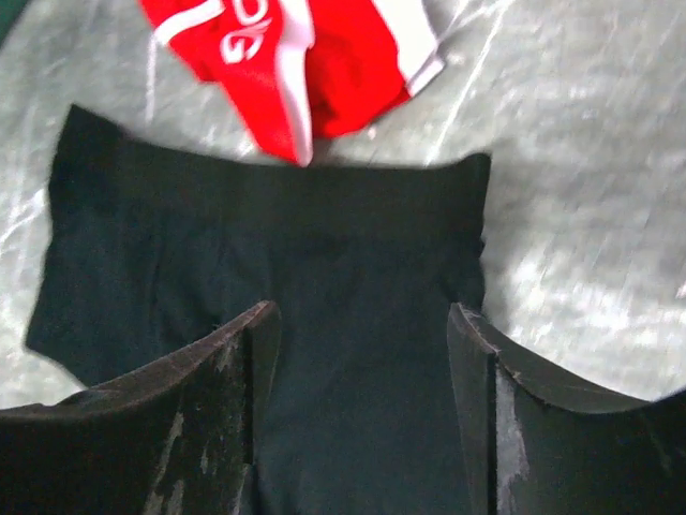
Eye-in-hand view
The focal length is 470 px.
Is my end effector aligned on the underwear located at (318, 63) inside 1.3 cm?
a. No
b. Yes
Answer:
a. No
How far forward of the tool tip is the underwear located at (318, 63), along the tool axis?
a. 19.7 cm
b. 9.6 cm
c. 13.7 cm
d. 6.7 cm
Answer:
c. 13.7 cm
